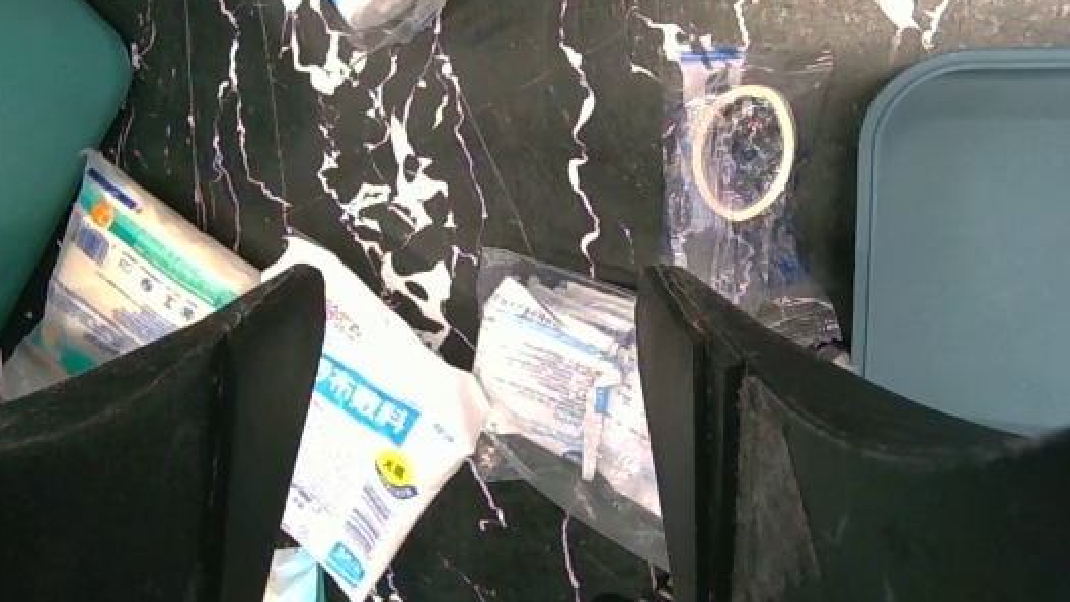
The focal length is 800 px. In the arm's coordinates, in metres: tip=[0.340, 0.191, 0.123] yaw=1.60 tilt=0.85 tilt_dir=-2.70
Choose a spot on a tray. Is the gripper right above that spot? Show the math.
Tray: pixel (1014, 248)
Going straight down, the gripper lands at: (629, 206)
Error right in the image ≈ 0.104 m
Error up in the image ≈ -0.005 m
Image right, in the arm's axes = (cos(yaw), sin(yaw)) = (cos(1.60), sin(1.60)) = (-0.029, 1.000)
Image up, in the arm's axes = (-sin(yaw), cos(yaw)) = (-1.000, -0.029)
Move = error right × image right + error up × image up = 0.104 × (-0.029, 1.000) + (-0.005) × (-1.000, -0.029) = (0.002, 0.104) m
Goal = tip + move = (0.340, 0.191) + (0.002, 0.104) = (0.342, 0.295) m
Length of the move = √(0.002² + 0.104²) = 0.104 m
Lined up (within 0.02 m)? 0.104 ≥ 0.02, so no
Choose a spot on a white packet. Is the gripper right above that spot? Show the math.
White packet: pixel (396, 416)
Going straight down, the gripper lands at: (629, 206)
Error right in the image ≈ -0.070 m
Error up in the image ≈ -0.071 m
Image right, in the arm's axes = (cos(yaw), sin(yaw)) = (cos(1.60), sin(1.60)) = (-0.029, 1.000)
Image up, in the arm's axes = (-sin(yaw), cos(yaw)) = (-1.000, -0.029)
Move = error right × image right + error up × image up = -0.070 × (-0.029, 1.000) + (-0.071) × (-1.000, -0.029) = (0.073, -0.068) m
Goal = tip + move = (0.340, 0.191) + (0.073, -0.068) = (0.413, 0.123) m
Length of the move = √(0.073² + (-0.068)²) = 0.100 m
Lined up (within 0.02 m)? 0.100 ≥ 0.02, so no
